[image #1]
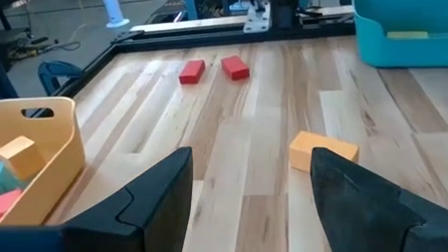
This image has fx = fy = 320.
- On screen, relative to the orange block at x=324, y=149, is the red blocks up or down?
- Up
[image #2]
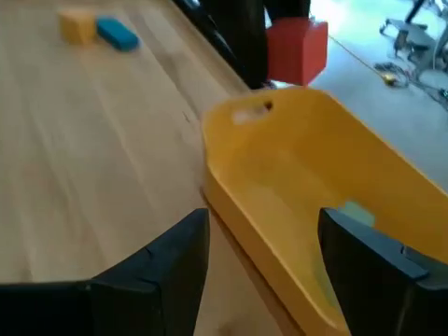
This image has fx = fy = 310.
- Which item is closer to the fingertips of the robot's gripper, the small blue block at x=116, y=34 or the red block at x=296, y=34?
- The red block
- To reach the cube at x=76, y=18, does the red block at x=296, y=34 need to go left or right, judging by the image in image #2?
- Left
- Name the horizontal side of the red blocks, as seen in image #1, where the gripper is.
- Right
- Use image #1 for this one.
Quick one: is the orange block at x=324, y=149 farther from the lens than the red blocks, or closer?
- Closer
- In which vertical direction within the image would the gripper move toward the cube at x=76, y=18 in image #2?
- Up
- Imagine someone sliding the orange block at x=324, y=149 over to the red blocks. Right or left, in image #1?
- Left
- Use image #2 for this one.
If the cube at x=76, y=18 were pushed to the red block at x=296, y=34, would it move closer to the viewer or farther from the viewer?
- Closer
